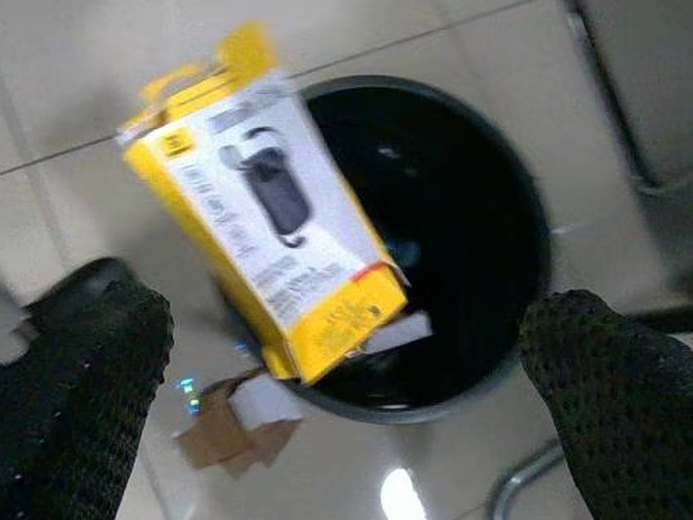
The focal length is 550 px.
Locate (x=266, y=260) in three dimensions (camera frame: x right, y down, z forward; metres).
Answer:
(-0.051, 0.000, 0.348)

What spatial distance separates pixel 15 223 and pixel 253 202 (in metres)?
0.374

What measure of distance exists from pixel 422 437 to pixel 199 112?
448 millimetres

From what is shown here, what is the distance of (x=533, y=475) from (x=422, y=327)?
0.323 m

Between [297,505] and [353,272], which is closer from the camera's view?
[353,272]

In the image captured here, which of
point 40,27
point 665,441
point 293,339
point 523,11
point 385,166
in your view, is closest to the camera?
point 665,441

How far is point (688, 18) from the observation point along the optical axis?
0.851 meters

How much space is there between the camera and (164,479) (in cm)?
55.5

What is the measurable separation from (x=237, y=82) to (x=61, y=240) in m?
0.350

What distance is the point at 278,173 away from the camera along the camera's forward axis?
14.01 inches

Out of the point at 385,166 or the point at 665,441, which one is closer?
the point at 665,441

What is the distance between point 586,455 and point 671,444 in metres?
0.018

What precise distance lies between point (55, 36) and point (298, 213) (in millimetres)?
469

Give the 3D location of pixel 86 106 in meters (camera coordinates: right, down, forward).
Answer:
(-0.299, -0.176, 0.616)

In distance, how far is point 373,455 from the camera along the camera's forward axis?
61.0 cm

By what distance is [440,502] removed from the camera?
61.5 cm

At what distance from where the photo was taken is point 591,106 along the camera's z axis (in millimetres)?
776

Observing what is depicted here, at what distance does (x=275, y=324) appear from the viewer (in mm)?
348

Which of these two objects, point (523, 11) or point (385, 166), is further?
point (523, 11)

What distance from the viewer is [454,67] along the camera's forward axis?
73.7cm

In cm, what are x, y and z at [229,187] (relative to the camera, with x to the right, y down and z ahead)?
(-7.3, -4.5, 33.9)

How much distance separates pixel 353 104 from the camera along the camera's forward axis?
432 mm

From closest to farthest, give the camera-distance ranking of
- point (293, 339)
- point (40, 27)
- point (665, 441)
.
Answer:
point (665, 441)
point (293, 339)
point (40, 27)
